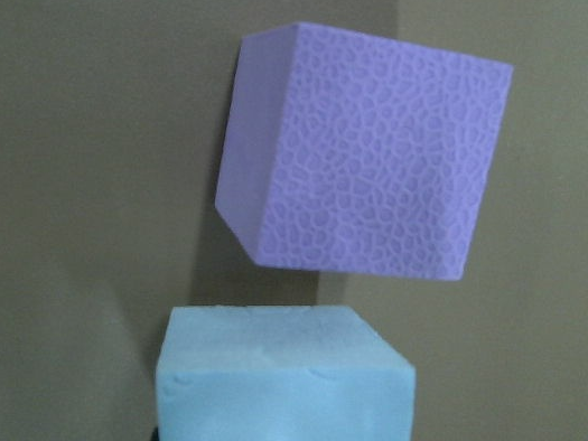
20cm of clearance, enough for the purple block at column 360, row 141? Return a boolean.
true
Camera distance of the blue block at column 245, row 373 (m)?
0.118m
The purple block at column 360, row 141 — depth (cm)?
12.9cm
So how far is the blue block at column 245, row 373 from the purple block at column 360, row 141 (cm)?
6.2cm
